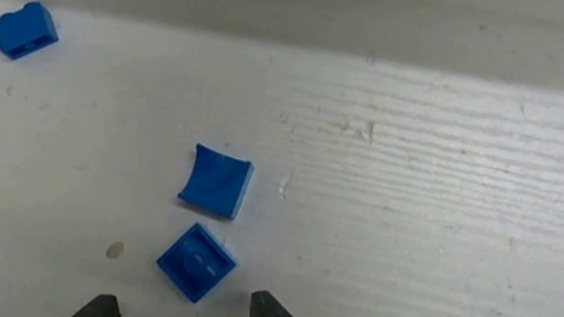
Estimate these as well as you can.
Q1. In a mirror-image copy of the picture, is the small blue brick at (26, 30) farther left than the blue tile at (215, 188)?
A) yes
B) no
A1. B

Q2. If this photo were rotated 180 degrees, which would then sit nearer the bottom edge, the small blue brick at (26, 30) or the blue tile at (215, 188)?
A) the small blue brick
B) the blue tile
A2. A

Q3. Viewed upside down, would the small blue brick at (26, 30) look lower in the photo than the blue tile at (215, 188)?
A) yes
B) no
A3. A

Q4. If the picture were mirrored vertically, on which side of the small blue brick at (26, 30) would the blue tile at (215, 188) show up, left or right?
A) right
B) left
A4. A

